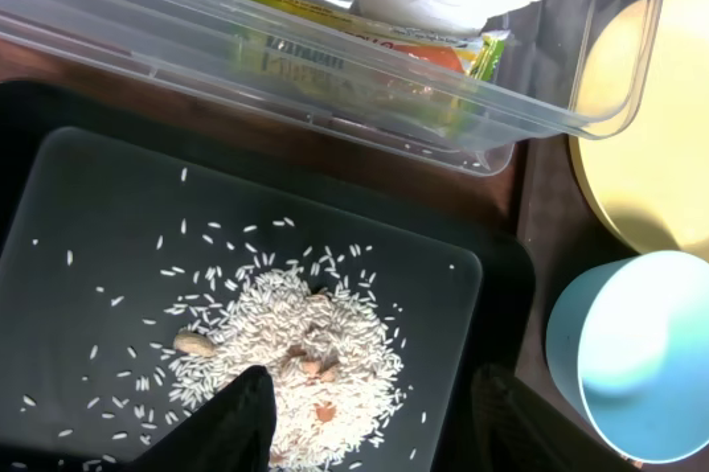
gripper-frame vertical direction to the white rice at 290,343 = down
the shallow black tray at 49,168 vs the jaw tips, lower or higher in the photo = higher
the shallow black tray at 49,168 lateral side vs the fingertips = left
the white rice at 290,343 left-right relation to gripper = left
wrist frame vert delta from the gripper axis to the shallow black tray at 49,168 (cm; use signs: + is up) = 1
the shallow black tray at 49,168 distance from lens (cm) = 21
